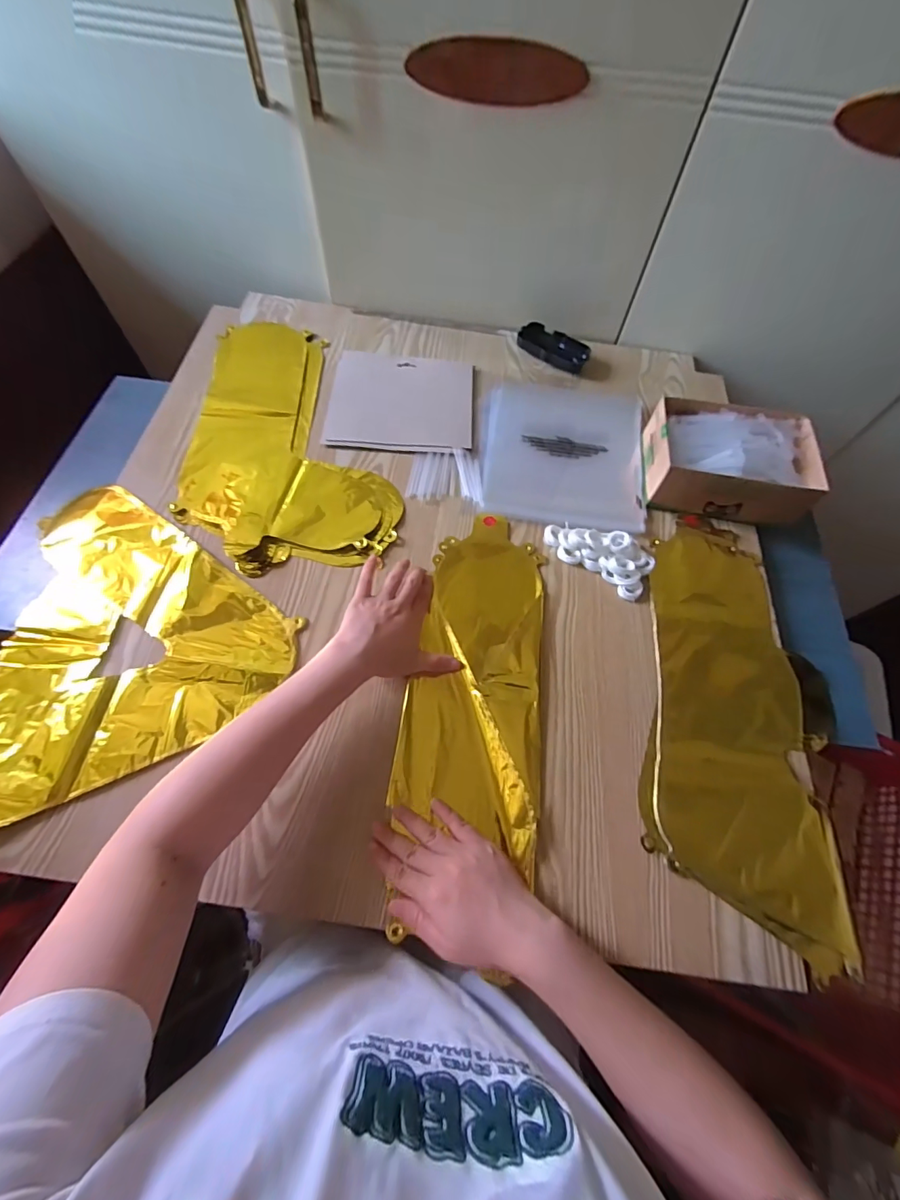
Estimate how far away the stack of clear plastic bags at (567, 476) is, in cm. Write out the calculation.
Edge pixels: (481, 459), (641, 459)
Actual size: about 21.5 cm
Size in pixels = 641 - 481 = 160 px
Focal length: about 460 px
Depth = focal length * actual size / size in pixels = 460 * 21.5 / 160 = 61.8 cm
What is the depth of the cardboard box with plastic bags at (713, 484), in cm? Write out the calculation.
Edge pixels: (642, 452), (828, 480)
Actual size: about 23.0 cm
Size in pixels = sqrt((828 - 642)^2 + (480 - 452)^2) = 188 px
Depth = focal length * actual size / size in pixels = 460 * 23.0 / 188 = 56.3 cm
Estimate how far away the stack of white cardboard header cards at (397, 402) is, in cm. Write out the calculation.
Edge pixels: (328, 399), (472, 411)
Actual size: about 20.1 cm
Size in pixels = sqrt((472 - 328)^2 + (411 - 399)^2) = 144 px
Depth = focal length * actual size / size in pixels = 460 * 20.1 / 144 = 64.2 cm
